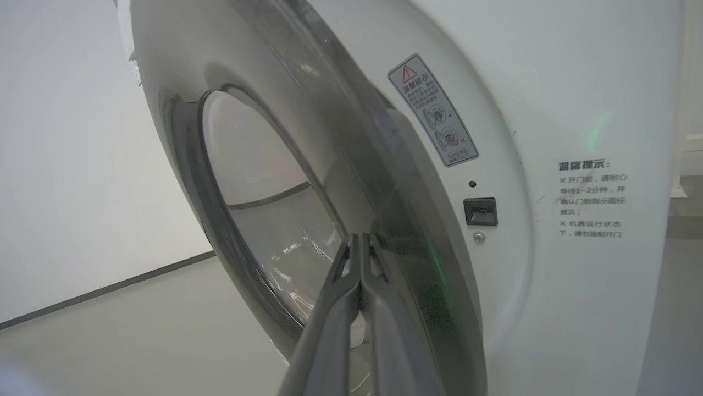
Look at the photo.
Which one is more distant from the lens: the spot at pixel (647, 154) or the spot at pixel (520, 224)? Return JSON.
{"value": "spot at pixel (520, 224)"}
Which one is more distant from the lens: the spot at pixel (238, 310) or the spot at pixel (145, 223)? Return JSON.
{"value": "spot at pixel (145, 223)"}
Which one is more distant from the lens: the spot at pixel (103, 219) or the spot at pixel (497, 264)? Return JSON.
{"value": "spot at pixel (103, 219)"}
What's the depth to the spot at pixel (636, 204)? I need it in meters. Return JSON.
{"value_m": 0.115}
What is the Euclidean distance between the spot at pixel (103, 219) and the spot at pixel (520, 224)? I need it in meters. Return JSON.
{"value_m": 1.603}
